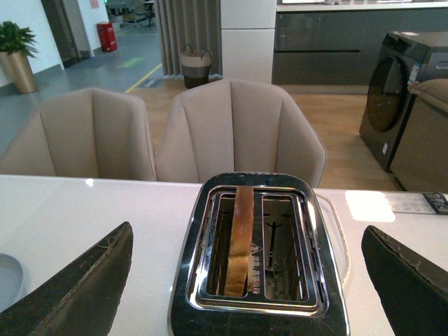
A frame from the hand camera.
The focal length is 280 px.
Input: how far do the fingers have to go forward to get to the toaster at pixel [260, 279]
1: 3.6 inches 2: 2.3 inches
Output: 1: 3.6 inches
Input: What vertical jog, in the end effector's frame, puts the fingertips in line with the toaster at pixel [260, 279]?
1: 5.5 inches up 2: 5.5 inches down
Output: 2: 5.5 inches down
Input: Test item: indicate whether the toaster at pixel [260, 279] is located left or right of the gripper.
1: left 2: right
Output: 2: right
